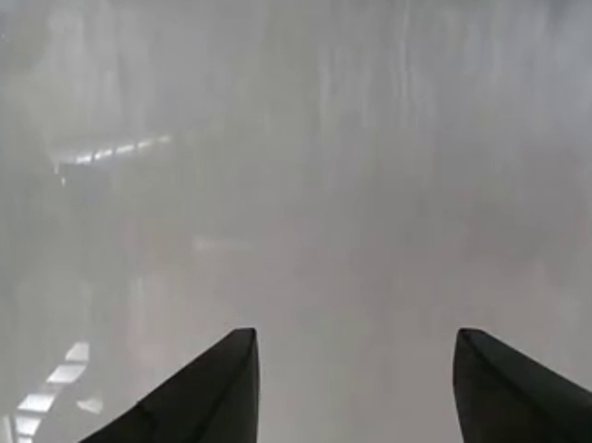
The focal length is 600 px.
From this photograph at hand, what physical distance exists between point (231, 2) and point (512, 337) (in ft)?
0.66

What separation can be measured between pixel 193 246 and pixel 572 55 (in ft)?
0.64

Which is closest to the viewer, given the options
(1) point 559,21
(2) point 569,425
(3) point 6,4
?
(2) point 569,425

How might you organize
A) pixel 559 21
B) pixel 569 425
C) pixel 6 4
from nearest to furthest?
1. pixel 569 425
2. pixel 559 21
3. pixel 6 4

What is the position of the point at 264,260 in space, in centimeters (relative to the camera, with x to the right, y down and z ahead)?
(-1.5, 2.0, 29.4)

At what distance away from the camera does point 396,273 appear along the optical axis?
264 millimetres

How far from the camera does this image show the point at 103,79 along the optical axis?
1.080ft

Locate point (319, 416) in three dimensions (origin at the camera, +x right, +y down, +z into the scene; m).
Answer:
(0.012, 0.095, 0.285)

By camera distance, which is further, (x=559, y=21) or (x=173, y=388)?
(x=559, y=21)

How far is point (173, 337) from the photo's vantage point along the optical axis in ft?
1.06

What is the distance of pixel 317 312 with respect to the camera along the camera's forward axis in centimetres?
28.2

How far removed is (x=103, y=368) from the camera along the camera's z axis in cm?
34.6

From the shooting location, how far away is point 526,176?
0.783 ft

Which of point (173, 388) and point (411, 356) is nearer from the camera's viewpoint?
point (173, 388)

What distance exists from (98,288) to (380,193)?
17.8 centimetres

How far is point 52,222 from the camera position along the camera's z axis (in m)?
0.35

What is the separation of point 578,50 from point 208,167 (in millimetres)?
174

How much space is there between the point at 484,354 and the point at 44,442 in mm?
357

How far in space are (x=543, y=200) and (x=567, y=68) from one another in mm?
51

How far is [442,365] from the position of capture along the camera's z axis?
25.6cm

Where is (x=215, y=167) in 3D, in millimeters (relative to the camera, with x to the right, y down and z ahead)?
(-41, -27, 303)

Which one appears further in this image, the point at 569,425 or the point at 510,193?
the point at 510,193

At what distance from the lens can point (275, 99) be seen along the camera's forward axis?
0.29 metres
